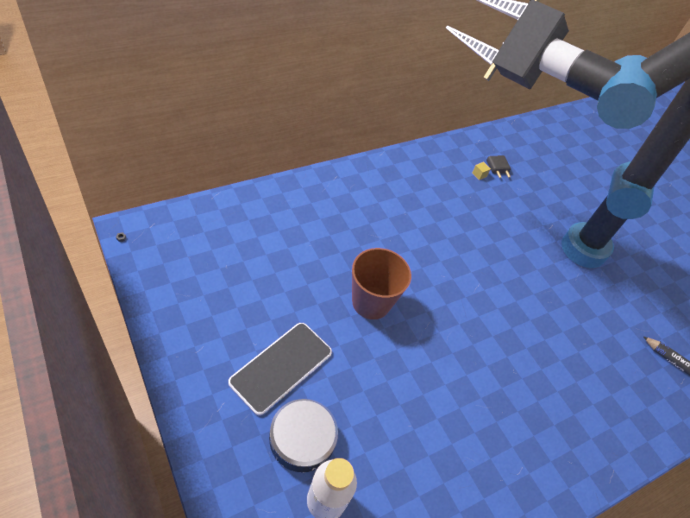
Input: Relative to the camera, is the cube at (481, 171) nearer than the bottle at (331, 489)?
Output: No
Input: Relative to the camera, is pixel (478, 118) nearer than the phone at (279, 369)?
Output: No
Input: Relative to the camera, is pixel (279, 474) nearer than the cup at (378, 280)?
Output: Yes
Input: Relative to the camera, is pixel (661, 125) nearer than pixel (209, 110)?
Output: Yes
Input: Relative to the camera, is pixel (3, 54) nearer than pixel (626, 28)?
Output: No
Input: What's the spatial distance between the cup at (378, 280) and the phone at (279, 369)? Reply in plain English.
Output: The distance of the cup at (378, 280) from the phone at (279, 369) is about 208 mm.
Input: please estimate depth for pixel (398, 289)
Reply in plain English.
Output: The range from the camera to pixel (398, 289) is 830 mm.
